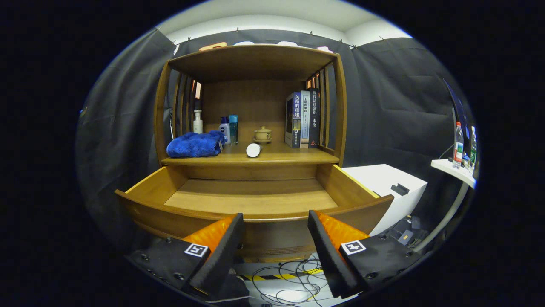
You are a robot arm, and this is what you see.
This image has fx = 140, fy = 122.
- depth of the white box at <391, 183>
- 51.4 cm.
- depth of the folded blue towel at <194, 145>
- 36.1 cm.
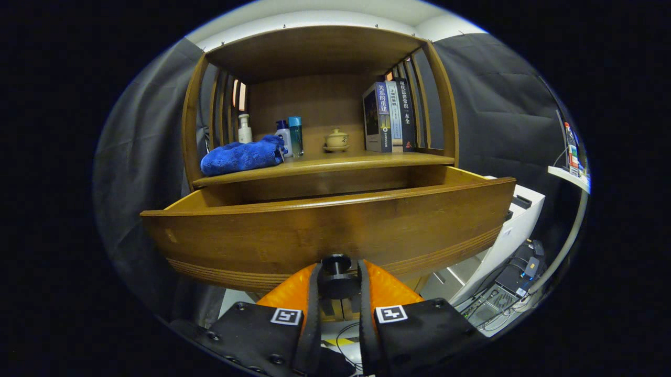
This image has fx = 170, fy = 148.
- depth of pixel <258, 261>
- 14.9 cm.
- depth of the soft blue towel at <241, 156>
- 28.2 cm.
